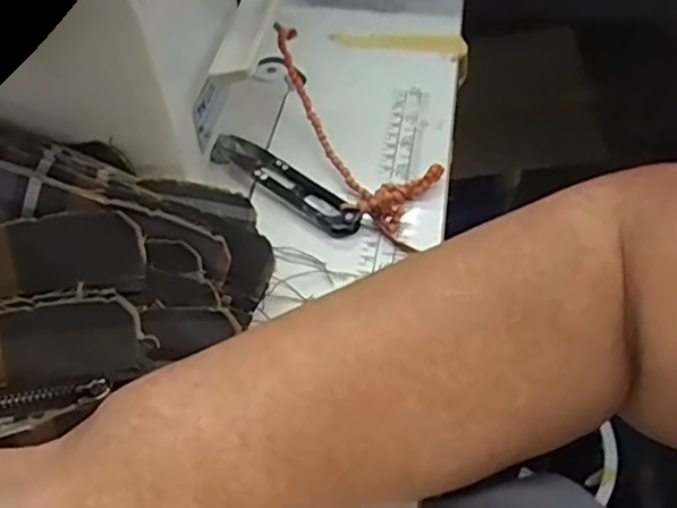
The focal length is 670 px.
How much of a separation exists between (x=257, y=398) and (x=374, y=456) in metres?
0.045

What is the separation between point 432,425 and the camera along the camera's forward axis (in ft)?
0.761

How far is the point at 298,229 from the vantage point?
347 millimetres

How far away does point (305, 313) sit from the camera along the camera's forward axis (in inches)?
9.70

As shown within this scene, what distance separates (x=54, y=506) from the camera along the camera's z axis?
200mm

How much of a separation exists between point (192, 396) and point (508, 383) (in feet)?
0.359

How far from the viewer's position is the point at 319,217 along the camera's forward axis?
1.146 feet

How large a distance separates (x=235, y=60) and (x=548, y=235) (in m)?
0.183

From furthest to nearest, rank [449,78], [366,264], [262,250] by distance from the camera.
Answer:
[449,78] > [366,264] > [262,250]

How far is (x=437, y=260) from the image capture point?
25.3cm

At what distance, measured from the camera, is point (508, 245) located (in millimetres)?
245

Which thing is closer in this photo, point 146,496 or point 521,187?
point 146,496

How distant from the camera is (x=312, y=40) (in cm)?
46.5

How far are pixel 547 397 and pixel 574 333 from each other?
0.081ft

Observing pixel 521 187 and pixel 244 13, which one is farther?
pixel 521 187

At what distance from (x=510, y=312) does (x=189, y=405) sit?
11.5cm

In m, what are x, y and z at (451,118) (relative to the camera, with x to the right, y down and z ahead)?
(0.069, -0.082, 0.405)

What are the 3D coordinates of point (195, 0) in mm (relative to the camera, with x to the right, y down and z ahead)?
(-71, -126, 333)

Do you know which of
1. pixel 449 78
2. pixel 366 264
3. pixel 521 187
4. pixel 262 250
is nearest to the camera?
pixel 262 250

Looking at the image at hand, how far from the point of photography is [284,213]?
35.6 cm

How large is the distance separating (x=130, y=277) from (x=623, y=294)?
0.623 feet

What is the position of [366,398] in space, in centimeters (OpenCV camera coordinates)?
(1.0, 4.9, 22.8)

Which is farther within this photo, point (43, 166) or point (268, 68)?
point (268, 68)
